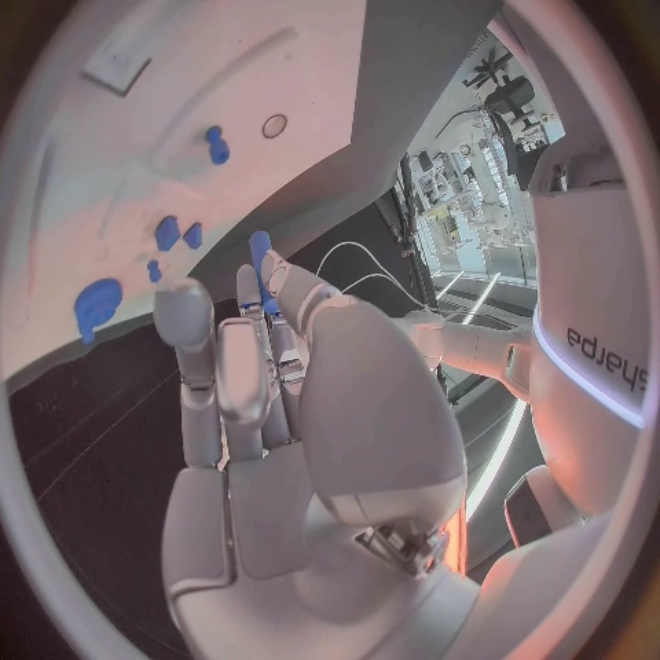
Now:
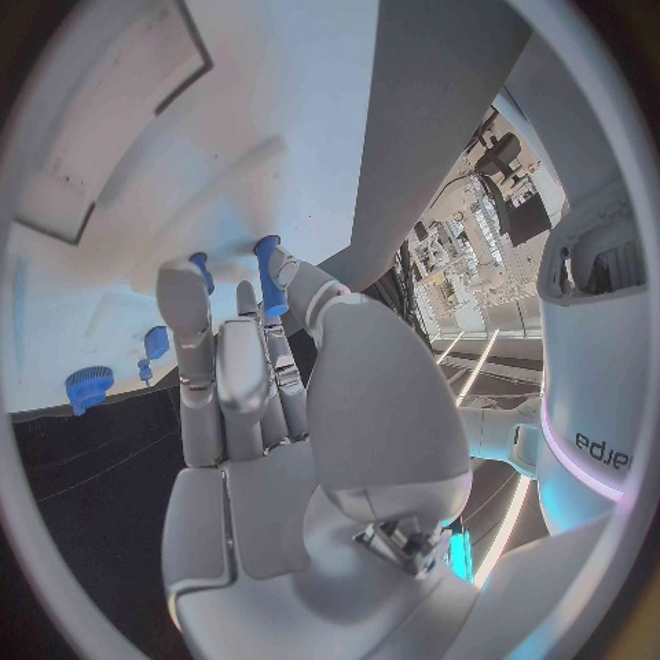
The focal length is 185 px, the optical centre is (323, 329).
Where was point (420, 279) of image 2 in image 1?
[422, 212]
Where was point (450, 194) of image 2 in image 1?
[457, 126]
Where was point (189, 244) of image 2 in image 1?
[207, 115]
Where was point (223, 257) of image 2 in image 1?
[236, 131]
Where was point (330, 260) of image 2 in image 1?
[332, 157]
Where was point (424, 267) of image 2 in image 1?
[427, 200]
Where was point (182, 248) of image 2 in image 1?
[201, 119]
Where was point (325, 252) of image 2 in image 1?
[326, 146]
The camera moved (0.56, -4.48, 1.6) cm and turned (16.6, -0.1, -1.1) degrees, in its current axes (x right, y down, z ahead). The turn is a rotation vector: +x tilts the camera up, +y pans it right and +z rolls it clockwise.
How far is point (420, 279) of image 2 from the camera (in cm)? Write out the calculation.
Match in image 1: (422, 212)
Lens distortion: too large to triangulate
Estimated depth ≈ 304.3 cm
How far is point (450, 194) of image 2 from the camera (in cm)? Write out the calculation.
Match in image 1: (457, 126)
Lens distortion: too large to triangulate
Estimated depth ≈ 166.2 cm
